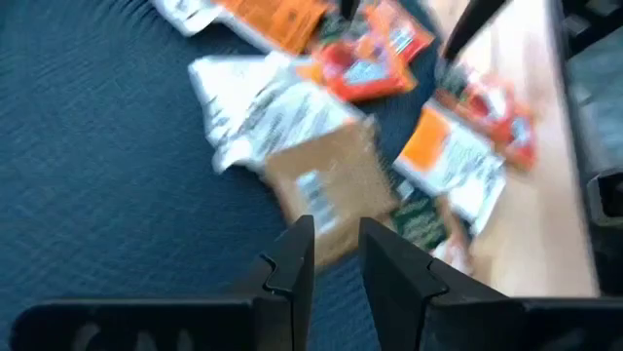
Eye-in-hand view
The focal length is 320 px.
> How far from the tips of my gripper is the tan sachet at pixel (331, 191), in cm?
7 cm.
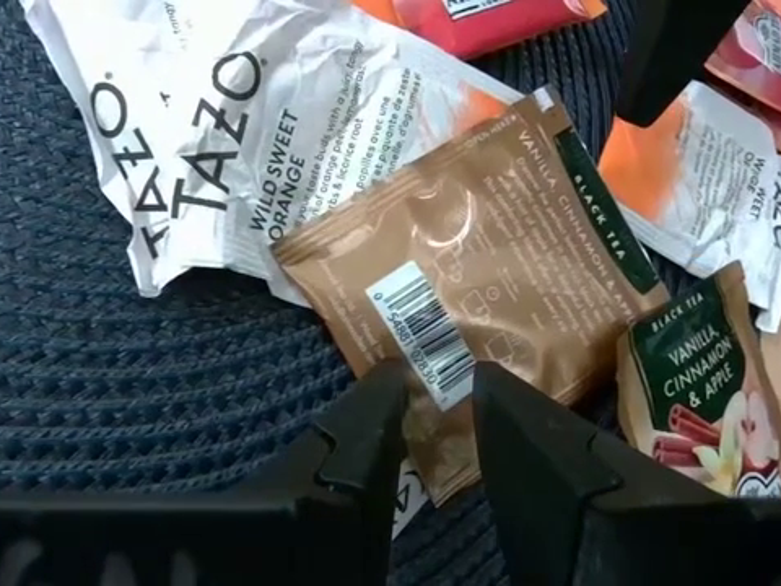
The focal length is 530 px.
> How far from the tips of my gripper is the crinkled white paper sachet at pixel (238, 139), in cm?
6 cm.
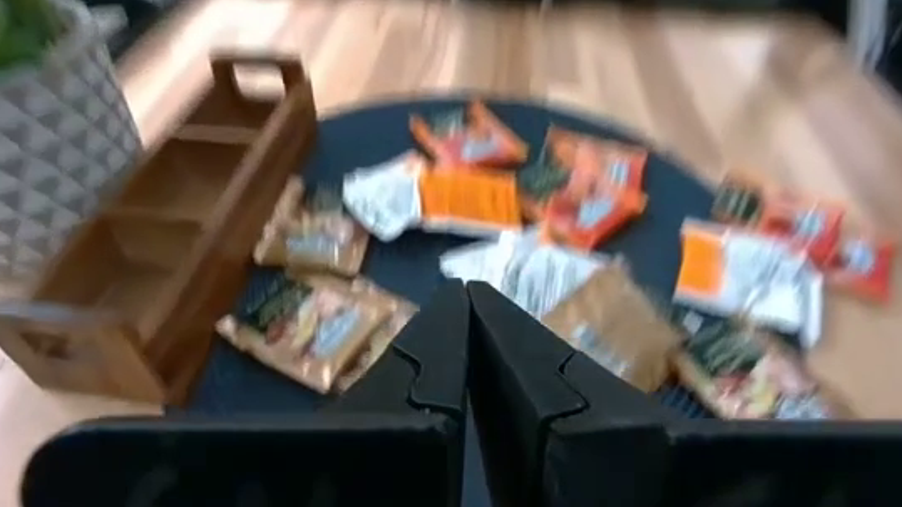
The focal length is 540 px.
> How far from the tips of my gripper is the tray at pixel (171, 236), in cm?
24 cm.
